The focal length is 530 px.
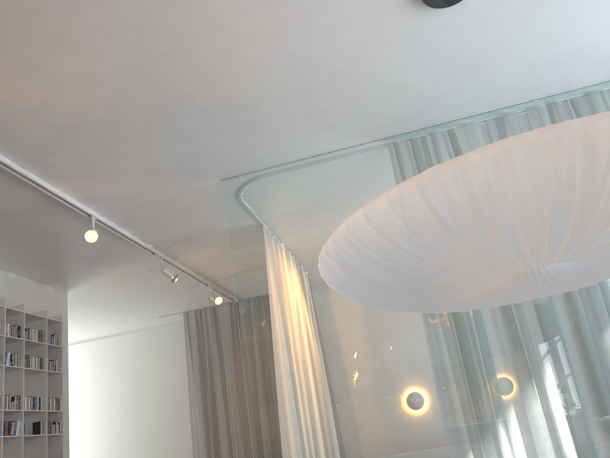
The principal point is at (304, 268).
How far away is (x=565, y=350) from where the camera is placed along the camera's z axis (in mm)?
2792

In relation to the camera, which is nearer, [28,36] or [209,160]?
[28,36]

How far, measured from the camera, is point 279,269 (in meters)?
3.29

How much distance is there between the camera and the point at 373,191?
10.8 feet

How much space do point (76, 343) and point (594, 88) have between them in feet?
22.0

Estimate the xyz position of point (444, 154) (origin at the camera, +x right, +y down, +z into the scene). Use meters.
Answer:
(0.86, -0.70, 3.24)

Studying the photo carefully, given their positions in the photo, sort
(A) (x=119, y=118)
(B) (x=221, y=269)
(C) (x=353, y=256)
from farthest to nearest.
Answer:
(B) (x=221, y=269), (A) (x=119, y=118), (C) (x=353, y=256)

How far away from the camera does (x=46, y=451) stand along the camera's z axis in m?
4.21

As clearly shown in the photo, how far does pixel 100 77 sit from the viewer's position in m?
2.47

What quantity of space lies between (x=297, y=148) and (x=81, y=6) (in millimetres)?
1530

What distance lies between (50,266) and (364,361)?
3.02m

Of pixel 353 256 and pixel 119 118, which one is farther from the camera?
pixel 119 118

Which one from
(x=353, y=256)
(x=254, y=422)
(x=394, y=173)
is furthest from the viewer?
(x=394, y=173)

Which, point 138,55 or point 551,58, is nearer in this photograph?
point 138,55

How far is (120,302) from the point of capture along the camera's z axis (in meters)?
5.85

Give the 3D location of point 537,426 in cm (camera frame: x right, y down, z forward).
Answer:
(120, 82, 273)

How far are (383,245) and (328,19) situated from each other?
4.40 ft

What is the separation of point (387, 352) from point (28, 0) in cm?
236

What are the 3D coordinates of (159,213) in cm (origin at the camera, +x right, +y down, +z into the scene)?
(-108, -41, 391)

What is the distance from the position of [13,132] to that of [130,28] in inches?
39.1

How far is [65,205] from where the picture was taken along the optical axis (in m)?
3.57

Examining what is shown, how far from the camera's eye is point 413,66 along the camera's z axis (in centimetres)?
273

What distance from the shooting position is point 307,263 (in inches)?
128
